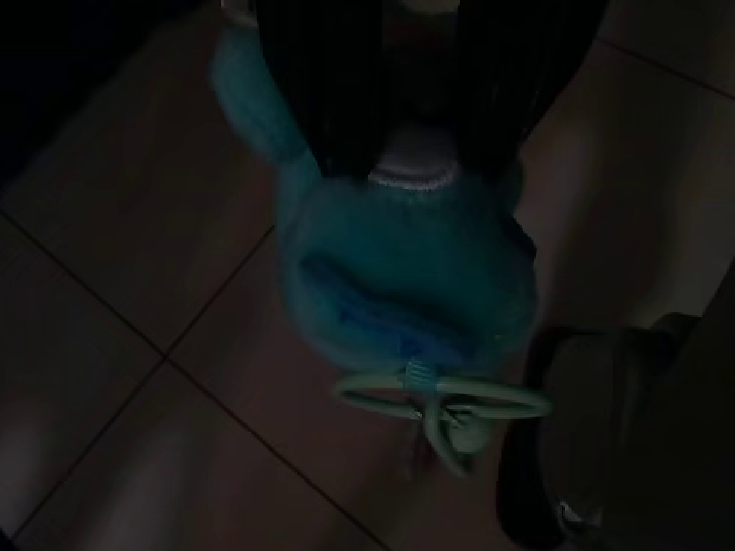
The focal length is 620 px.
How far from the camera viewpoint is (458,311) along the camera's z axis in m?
0.100

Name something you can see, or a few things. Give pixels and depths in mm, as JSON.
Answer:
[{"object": "keys", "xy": [399, 277], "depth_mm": 96}]

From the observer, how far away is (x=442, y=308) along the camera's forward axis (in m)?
0.099

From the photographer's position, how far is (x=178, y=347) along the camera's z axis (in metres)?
0.613

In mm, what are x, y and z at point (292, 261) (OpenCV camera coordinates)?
(-12, -2, 102)

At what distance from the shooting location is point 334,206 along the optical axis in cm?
9.5

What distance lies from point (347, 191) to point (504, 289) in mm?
30

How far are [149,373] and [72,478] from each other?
120 mm

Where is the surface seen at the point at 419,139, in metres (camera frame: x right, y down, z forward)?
(0.007, -0.020, 0.088)

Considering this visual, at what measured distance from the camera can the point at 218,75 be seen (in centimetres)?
9.8

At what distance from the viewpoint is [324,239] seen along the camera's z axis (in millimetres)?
97

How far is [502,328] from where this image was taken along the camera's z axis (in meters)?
0.104

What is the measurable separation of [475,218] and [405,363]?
2.7 centimetres

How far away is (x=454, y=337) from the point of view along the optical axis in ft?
0.330

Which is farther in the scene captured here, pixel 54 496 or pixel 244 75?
pixel 54 496

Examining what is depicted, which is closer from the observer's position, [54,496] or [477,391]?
[477,391]
